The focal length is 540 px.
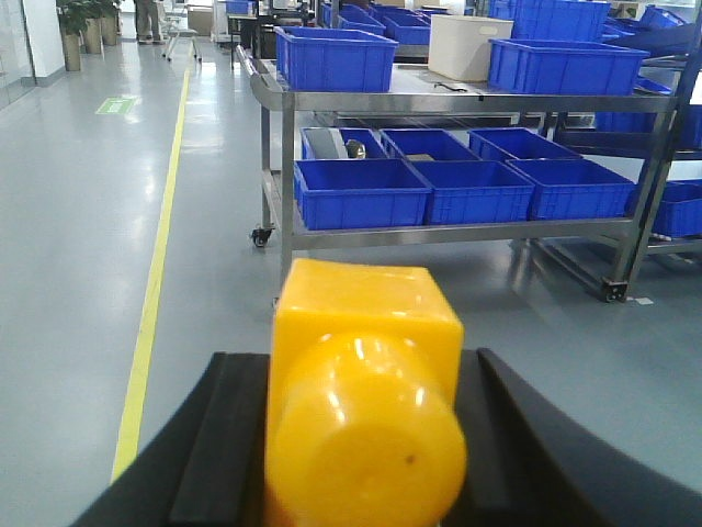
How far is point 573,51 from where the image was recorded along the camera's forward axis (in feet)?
6.006

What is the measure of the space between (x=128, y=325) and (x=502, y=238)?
1.415m

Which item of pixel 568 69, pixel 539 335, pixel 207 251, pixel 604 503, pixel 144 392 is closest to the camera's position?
pixel 604 503

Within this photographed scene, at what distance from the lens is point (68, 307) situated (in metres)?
2.077

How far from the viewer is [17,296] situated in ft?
7.014

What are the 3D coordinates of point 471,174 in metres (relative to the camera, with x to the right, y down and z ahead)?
(0.513, -0.303, 2.280)

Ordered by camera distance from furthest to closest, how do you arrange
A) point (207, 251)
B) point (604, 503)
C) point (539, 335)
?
point (207, 251) > point (539, 335) > point (604, 503)

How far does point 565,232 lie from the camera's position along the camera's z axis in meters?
2.088

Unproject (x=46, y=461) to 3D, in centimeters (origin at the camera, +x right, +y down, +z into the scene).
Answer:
(-77.7, 55.5, 141.1)

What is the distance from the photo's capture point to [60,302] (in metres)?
2.116

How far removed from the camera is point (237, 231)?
9.187 ft

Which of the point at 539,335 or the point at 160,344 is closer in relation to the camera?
the point at 160,344

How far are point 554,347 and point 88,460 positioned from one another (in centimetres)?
155.2

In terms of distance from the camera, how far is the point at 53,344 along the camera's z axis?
1.871m

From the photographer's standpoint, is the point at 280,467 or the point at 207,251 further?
the point at 207,251

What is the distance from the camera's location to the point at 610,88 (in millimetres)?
1931

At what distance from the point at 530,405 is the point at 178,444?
5.7cm

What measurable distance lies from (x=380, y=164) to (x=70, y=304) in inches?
51.77

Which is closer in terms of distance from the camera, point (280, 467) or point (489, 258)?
point (280, 467)

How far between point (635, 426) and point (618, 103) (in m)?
1.082

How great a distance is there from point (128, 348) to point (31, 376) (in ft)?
0.952

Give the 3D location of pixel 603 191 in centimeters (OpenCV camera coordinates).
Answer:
(99.3, -21.3, 212.7)

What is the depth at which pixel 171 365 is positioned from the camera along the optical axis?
1783 millimetres
